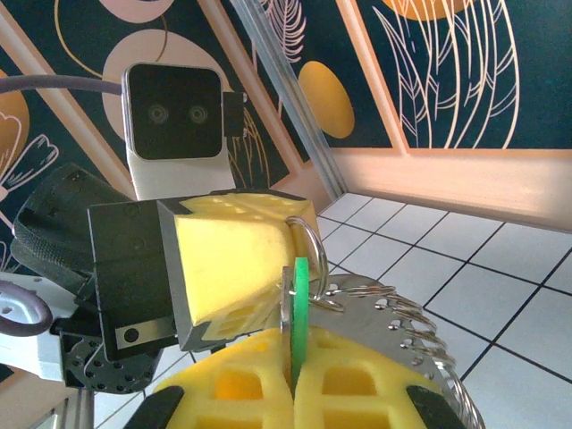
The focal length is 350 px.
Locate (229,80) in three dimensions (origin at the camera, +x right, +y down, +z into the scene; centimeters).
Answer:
(-12.3, -29.8, 76.5)

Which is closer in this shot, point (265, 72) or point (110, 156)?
point (110, 156)

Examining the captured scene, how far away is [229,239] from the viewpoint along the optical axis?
0.326 feet

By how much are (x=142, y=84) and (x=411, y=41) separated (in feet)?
1.554

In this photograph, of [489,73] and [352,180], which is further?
[352,180]

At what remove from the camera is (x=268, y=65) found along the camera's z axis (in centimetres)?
78.8

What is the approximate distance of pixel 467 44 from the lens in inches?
17.57

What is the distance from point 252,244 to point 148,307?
0.082m

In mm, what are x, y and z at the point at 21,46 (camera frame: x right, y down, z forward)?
(-449, -290, 593)

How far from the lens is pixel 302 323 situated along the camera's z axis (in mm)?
72

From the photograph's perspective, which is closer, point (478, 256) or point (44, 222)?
point (44, 222)

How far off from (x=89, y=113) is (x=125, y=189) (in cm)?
15.6

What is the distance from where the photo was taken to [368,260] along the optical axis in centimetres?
62.3

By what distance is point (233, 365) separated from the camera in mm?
71

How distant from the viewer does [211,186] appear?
18.3 cm

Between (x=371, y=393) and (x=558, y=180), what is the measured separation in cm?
52.7

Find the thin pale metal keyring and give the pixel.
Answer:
(314, 242)

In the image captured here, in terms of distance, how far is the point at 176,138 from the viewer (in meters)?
0.169
